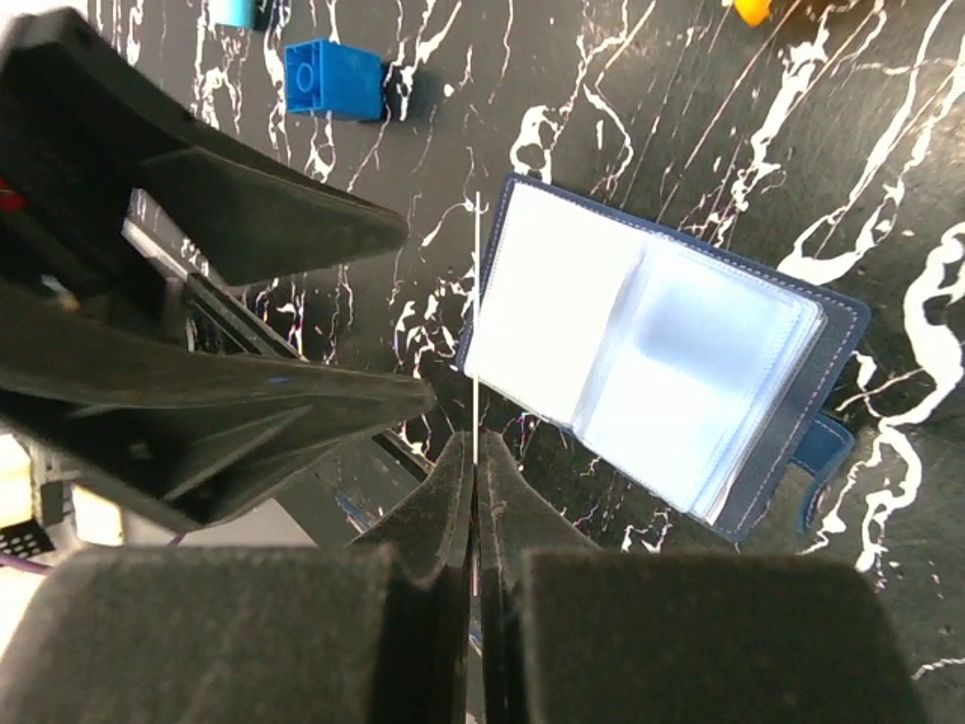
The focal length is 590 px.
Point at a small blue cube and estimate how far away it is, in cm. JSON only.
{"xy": [333, 79], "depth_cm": 29.4}
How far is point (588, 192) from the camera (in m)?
0.26
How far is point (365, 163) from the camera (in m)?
0.34
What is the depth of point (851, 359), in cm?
20.3
